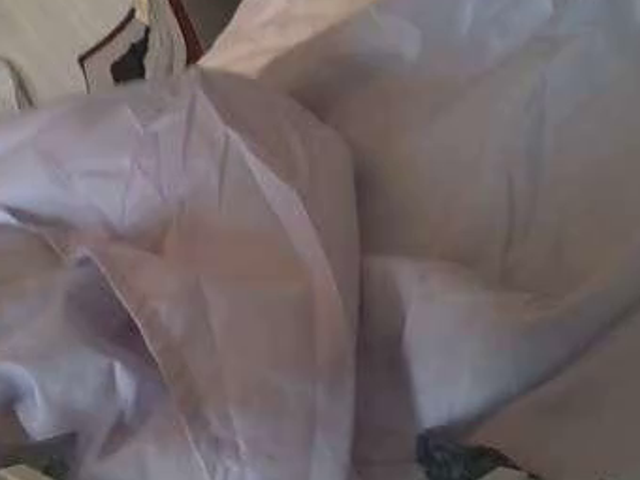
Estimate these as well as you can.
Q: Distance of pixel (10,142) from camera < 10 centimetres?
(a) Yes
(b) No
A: (b) No
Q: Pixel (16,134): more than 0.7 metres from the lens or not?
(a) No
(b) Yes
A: (a) No
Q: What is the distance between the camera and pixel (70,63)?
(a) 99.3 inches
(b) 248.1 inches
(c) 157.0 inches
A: (c) 157.0 inches
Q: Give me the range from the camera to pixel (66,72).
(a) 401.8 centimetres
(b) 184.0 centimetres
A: (a) 401.8 centimetres
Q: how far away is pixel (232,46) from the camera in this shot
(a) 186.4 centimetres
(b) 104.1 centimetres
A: (b) 104.1 centimetres
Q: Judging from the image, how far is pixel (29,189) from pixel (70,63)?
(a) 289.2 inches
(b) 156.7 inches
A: (b) 156.7 inches
